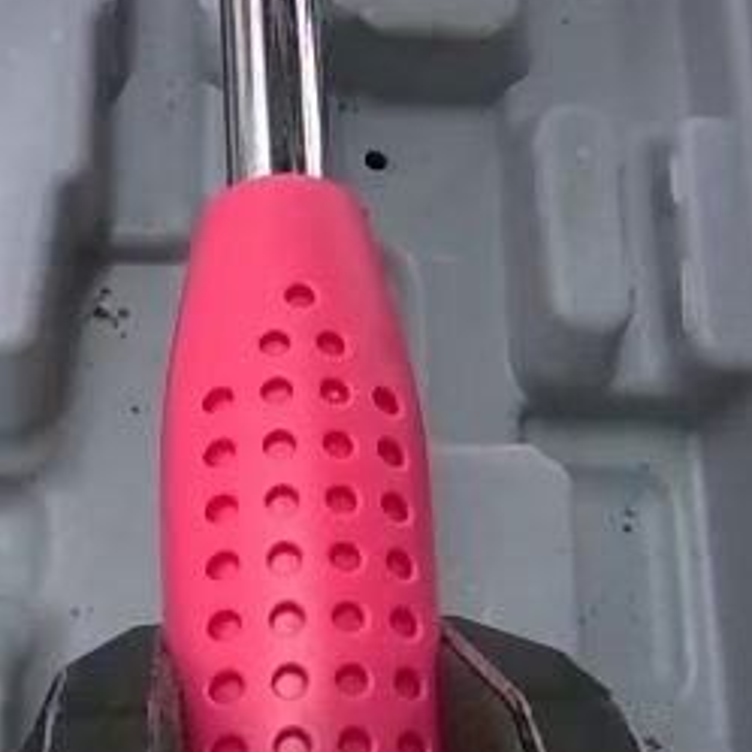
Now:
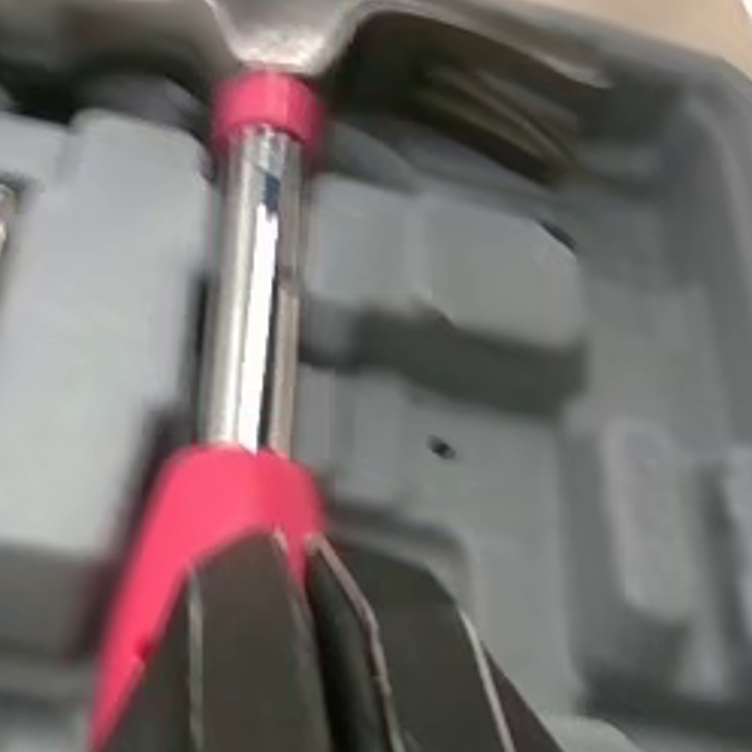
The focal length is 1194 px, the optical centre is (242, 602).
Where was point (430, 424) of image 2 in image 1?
[367, 134]
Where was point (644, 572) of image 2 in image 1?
[573, 277]
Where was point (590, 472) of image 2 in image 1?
[528, 167]
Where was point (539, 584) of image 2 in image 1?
[476, 296]
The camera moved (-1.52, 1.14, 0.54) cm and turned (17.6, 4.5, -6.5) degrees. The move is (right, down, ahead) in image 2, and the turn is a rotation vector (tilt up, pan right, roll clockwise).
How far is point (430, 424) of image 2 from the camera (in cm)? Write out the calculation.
Match in image 1: (367, 134)
Lens distortion: small
With the camera's turn undone = (367, 134) rotated by (-17.6, -4.5, 6.5) degrees = (296, 534)
Shift in x = 296 - 430 = -134 px
Pixels from centre = 296 - 242 = 54 px
Depth = (focal length · move right - pixels from centre · move ahead) / shift = (1194 · (-1.52) - 54 · 0.54) / (-134) = (-1814.88 - 29.16) / (-134) = -1844.04 / (-134) = 13.8 cm
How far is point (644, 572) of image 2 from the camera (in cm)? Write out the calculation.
Match in image 1: (573, 277)
Lens distortion: small
With the camera's turn undone = (573, 277) rotated by (-17.6, -4.5, 6.5) degrees = (478, 685)
Shift in x = 478 - 644 = -166 px
Pixels from centre = 478 - 242 = 236 px
Depth = (focal length · move right - pixels from centre · move ahead) / shift = (1194 · (-1.52) - 236 · 0.54) / (-166) = (-1814.88 - 127.44) / (-166) = -1942.32 / (-166) = 11.7 cm
